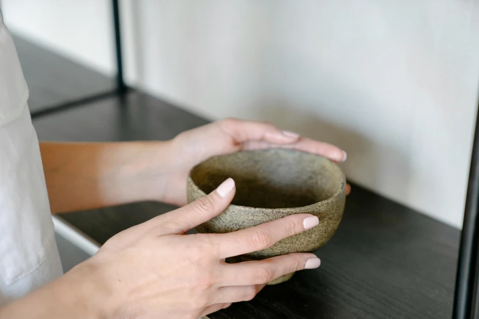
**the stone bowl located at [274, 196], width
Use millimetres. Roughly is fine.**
roughly 125 millimeters

